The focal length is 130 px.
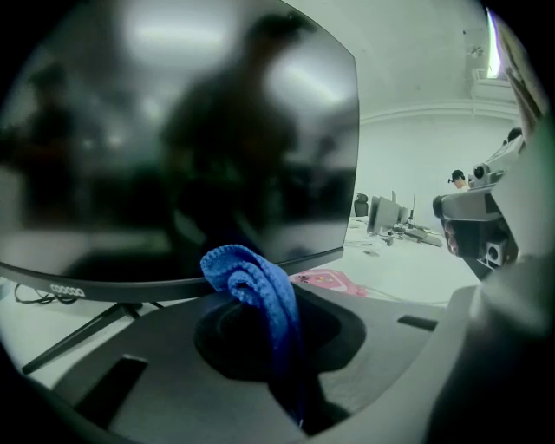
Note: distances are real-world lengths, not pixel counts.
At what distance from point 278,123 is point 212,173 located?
2.80 inches

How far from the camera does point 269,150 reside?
0.102m

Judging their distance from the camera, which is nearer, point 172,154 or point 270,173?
point 172,154

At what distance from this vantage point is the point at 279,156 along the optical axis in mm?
108

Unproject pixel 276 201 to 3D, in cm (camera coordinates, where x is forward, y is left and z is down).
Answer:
(11.8, 0.0, -1.6)

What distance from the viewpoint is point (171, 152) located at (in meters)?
0.068

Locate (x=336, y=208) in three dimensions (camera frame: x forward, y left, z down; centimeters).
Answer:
(16.2, -7.8, -1.5)

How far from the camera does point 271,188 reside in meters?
0.112

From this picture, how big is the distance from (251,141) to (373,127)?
3.610 m

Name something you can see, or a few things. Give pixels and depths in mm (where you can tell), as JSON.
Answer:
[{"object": "screen", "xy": [173, 146], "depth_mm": 67}, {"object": "folded blue cloth", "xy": [252, 291]}]

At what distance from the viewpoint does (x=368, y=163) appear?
2.422 m

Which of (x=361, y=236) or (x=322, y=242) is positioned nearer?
(x=322, y=242)

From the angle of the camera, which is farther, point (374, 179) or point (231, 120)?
point (374, 179)

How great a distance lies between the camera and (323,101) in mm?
116

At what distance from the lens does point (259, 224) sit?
115 mm

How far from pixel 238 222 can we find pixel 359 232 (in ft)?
3.000

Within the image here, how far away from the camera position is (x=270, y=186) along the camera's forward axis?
111 millimetres

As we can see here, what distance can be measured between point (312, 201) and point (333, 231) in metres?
0.062
